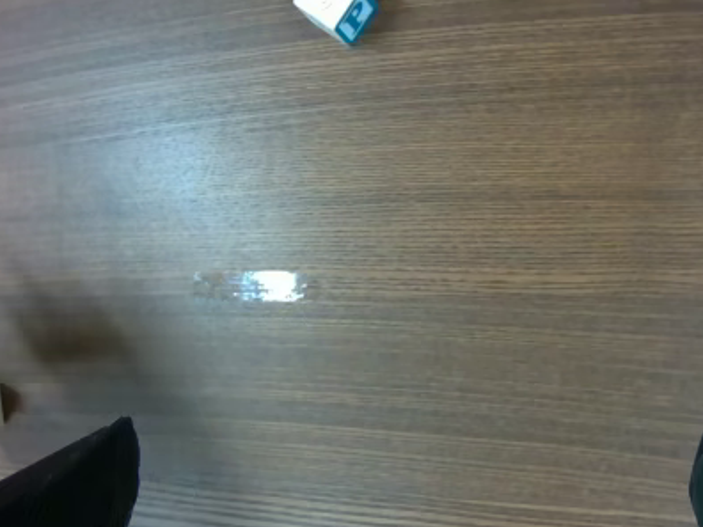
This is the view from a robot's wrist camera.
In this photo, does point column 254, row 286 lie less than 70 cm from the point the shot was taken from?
yes
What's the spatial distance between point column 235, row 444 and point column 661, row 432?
~25.0 cm
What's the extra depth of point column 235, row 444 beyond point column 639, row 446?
That's about 7.7 cm.
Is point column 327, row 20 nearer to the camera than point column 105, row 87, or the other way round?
It looks like point column 327, row 20 is nearer.
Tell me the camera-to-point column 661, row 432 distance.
29.1 cm.
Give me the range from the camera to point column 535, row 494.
Estimated at 31.3 cm.
